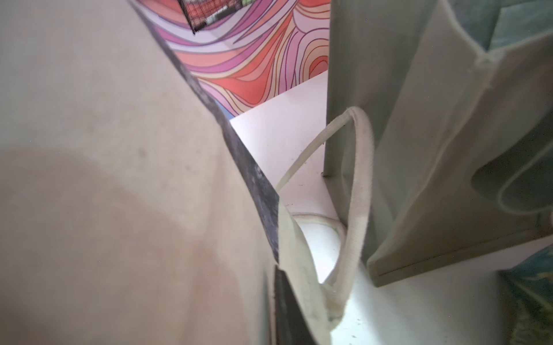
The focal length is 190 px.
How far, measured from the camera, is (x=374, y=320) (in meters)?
0.267

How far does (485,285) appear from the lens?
0.837 feet

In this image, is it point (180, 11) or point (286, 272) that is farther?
point (180, 11)

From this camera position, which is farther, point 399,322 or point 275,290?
point 399,322

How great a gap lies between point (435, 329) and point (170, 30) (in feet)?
2.481

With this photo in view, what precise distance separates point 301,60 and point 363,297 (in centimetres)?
66.3

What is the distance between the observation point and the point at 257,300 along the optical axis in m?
0.071

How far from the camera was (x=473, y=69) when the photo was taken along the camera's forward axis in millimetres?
74

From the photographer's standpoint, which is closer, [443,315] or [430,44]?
[430,44]

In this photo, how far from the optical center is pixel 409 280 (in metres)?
0.281

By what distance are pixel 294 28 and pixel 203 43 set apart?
0.282m

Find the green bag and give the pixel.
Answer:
(419, 149)

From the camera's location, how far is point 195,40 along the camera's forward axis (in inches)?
21.21

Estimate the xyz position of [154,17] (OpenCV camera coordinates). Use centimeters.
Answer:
(-28.1, -35.9, 48.0)

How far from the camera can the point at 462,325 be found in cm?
24.1

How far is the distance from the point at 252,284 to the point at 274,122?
0.542 metres

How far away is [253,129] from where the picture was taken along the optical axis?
59.3cm

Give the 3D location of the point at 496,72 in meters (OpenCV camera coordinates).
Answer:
(0.082, -0.034, 0.069)
